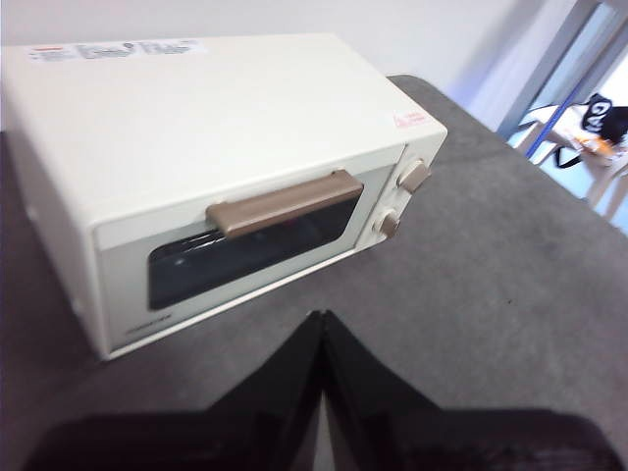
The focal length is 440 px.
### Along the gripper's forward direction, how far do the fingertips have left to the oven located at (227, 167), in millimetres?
Something like 225 millimetres.

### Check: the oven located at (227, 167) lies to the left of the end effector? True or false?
True.

